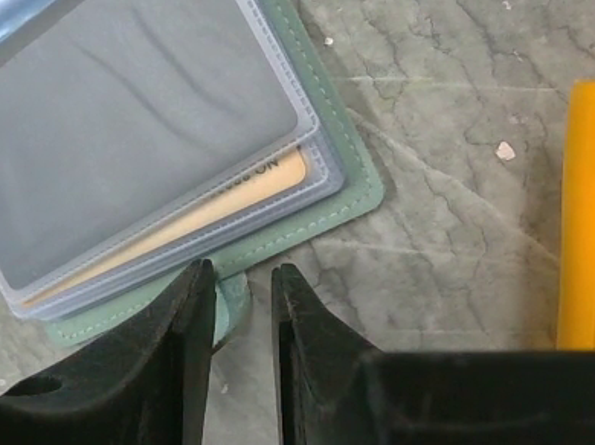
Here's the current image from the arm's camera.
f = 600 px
[INFO] measured fingertip distance to the tan card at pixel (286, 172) (cm): 3
